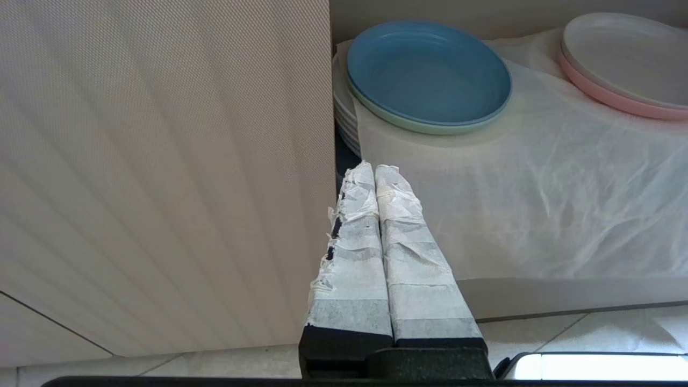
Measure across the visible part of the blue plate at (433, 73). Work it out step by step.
Actual size ≈ 19.2 cm
Endpoints: (348, 55), (511, 90)
Apparent size = √((511 - 348)² + (90 - 55)²) = 167 px
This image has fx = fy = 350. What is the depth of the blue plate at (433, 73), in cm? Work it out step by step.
Depth = focal length · actual size / apparent size = 350 · 19.2 / 167 = 40.2 cm
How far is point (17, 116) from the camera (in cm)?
23.4
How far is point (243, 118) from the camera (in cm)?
25.1
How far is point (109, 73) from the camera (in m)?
0.22
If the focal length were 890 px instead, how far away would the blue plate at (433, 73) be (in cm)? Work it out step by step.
Depth = focal length · actual size / apparent size = 890 · 19.2 / 167 = 102.3 cm
